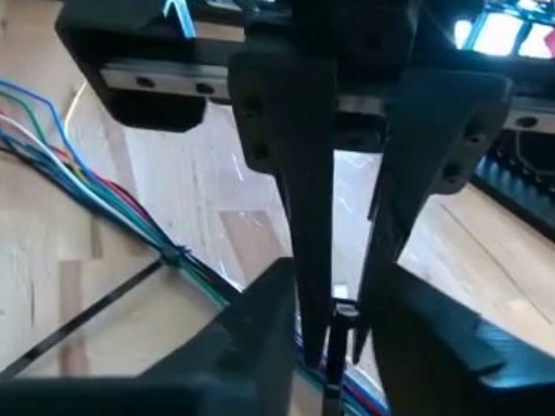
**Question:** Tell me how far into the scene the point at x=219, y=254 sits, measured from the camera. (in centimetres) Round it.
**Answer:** Looks like 26 centimetres.

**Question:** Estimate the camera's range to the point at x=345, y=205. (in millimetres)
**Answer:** It's about 327 millimetres away.

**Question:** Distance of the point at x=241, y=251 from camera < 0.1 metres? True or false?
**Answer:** false

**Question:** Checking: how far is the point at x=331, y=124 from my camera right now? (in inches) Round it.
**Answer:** Maybe 5 inches.

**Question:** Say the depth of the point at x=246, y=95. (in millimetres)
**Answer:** That's 134 millimetres.

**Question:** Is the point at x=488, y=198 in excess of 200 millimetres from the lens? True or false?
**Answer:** true

